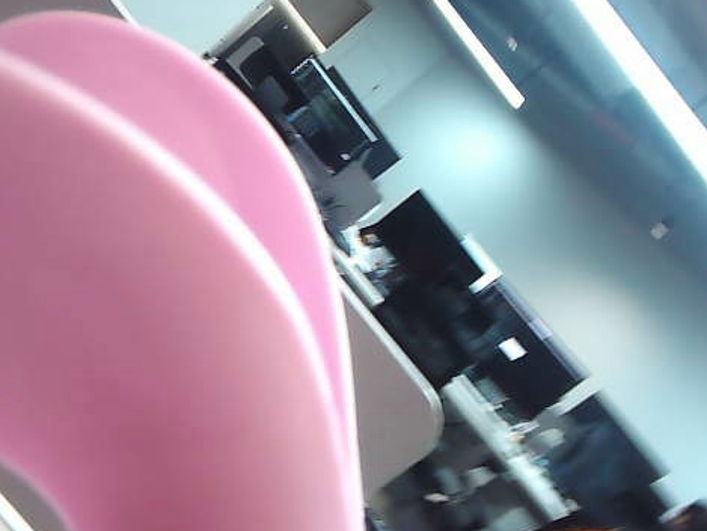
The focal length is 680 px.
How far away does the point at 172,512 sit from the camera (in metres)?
0.074

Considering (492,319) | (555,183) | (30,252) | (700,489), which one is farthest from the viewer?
(555,183)

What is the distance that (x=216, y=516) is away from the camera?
74 millimetres

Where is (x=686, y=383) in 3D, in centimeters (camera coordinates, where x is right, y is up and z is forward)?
(207.5, -74.1, 439.2)

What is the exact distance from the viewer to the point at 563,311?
460.7 cm

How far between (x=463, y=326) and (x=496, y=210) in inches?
79.83

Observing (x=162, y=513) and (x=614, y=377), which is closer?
(x=162, y=513)

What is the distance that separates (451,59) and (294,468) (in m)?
5.253

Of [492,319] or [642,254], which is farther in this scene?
[642,254]

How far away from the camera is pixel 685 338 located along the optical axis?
4.453 metres

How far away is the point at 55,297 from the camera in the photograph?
0.222 ft

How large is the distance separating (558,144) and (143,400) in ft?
16.608

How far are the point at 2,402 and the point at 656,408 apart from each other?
480.9 centimetres

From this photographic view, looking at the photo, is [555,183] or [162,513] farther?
[555,183]

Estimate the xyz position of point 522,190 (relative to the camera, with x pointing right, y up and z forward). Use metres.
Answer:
(1.164, 0.515, 4.817)

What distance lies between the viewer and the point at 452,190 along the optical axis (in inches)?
192.46

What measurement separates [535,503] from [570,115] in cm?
268.1

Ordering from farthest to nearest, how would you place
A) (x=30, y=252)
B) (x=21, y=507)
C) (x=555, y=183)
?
(x=555, y=183) > (x=21, y=507) > (x=30, y=252)

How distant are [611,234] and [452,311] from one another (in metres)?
2.195

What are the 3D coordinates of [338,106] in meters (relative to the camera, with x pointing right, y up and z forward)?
(-0.092, 0.953, 4.130)

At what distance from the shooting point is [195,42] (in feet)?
7.439

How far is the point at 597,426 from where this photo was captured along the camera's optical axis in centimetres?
399.2

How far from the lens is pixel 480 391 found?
406.2 cm
